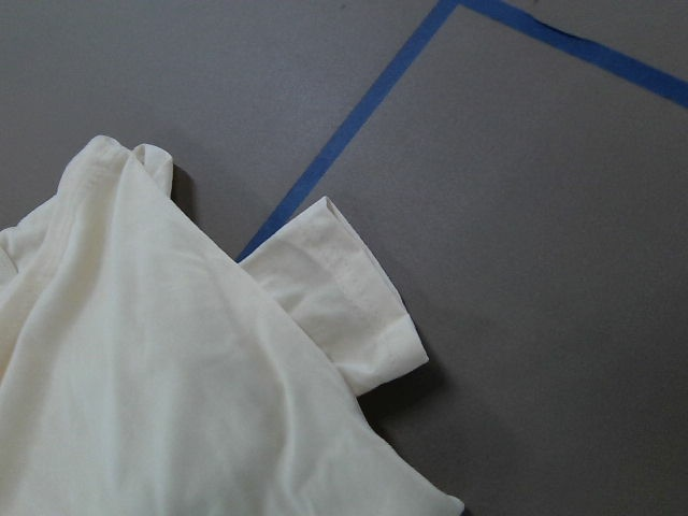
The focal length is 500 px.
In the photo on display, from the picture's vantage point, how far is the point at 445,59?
24.1 centimetres

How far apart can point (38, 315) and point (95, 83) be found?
15.6cm

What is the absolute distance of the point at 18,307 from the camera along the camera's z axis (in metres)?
0.282

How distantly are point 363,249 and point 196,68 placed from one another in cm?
16.4

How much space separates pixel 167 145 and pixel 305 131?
90mm

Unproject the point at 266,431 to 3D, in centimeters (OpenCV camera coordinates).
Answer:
(-3.3, 7.3, 20.6)

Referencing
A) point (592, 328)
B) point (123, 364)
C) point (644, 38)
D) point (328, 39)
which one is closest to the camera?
point (592, 328)

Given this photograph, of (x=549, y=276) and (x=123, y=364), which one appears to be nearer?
(x=549, y=276)

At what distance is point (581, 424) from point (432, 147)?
13.1 centimetres

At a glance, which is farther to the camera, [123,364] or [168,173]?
[168,173]

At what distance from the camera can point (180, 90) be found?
0.298 m

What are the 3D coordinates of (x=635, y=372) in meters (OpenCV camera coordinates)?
(0.107, 0.043, 0.182)

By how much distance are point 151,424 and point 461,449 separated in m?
0.134

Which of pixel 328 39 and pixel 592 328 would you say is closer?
pixel 592 328

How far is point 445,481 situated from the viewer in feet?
0.640

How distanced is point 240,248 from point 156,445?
0.326ft

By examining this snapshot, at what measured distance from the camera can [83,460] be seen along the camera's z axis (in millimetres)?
239

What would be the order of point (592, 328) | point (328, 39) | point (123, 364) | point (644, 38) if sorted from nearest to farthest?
point (592, 328), point (644, 38), point (123, 364), point (328, 39)

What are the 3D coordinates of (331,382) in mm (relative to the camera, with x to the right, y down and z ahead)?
(-6, 52, 204)

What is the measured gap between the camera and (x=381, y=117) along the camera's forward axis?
24.6 centimetres

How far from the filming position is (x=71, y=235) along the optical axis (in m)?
0.274

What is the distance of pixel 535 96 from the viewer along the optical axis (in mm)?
221

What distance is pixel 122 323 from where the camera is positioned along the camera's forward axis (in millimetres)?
250
